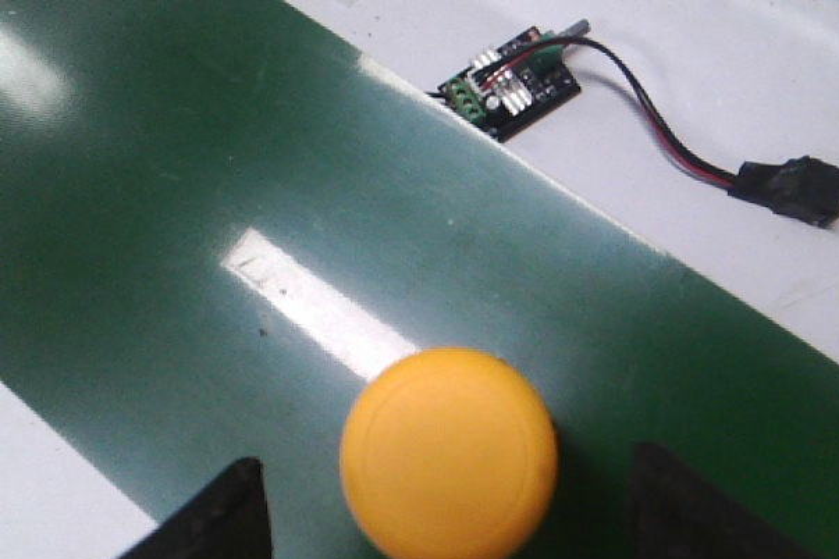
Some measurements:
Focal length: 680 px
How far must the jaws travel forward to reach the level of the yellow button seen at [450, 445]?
1.1 cm
